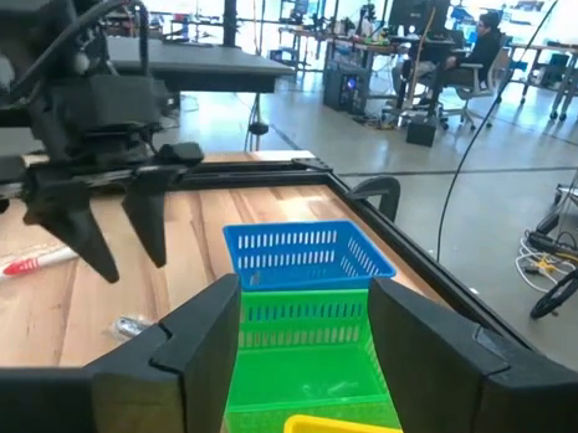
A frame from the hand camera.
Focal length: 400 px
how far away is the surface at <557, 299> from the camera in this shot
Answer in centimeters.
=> 172.6
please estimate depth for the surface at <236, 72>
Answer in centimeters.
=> 98.1
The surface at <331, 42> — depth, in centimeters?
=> 464.8
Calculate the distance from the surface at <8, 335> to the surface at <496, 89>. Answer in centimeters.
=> 535.4
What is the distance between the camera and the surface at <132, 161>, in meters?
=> 0.313
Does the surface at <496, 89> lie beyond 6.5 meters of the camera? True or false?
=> false
